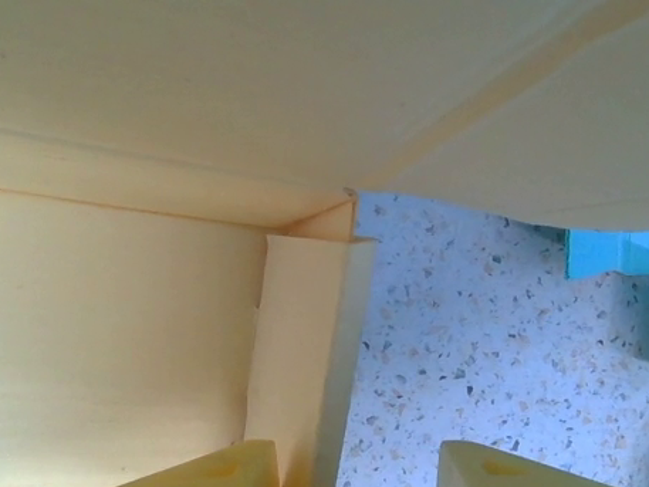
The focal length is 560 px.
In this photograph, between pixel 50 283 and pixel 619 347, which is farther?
pixel 619 347

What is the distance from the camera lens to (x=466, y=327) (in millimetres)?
143

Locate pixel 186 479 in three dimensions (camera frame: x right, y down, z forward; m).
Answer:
(-0.019, 0.032, 0.076)

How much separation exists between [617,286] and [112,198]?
0.457ft

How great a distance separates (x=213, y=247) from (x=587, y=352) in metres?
0.112

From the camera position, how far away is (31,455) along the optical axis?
0.109 metres

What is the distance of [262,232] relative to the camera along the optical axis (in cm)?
12.2

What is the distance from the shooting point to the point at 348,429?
133 mm

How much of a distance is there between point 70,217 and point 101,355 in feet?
0.092

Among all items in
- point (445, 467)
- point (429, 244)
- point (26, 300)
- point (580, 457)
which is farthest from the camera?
point (580, 457)

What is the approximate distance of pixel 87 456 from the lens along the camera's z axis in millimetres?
113

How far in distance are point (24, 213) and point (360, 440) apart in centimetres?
8.9

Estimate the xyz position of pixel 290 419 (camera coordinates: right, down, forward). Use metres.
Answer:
(-0.006, 0.030, 0.093)

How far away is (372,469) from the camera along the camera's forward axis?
0.136 metres

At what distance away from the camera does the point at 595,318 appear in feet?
0.520

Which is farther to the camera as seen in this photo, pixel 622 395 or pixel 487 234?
pixel 622 395

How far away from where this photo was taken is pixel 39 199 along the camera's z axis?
108mm

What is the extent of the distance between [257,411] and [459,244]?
6.5cm

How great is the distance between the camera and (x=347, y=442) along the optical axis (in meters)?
0.133

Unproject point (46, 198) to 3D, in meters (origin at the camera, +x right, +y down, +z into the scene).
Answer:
(-0.053, -0.009, 0.108)

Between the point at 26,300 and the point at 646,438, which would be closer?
the point at 26,300

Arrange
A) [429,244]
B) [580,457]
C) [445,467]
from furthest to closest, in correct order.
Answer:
[580,457]
[429,244]
[445,467]
